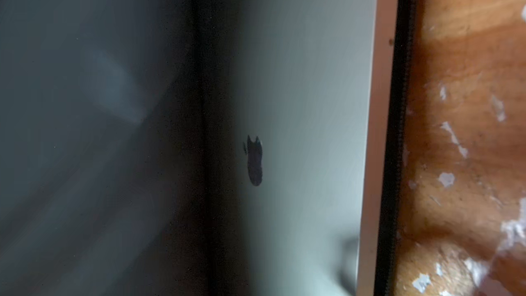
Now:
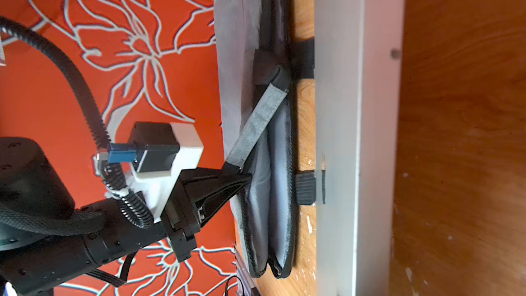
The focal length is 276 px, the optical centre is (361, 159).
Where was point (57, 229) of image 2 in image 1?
moved
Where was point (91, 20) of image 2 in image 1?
out of view
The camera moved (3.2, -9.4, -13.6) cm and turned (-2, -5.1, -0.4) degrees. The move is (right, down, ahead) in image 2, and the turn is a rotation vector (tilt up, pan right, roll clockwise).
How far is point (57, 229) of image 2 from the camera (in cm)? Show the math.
Match in image 1: it moved, so can't triangulate
Depth ≈ 24.6 cm
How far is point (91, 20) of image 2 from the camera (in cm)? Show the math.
Match in image 1: out of view, so can't triangulate
Depth ≈ 58.9 cm
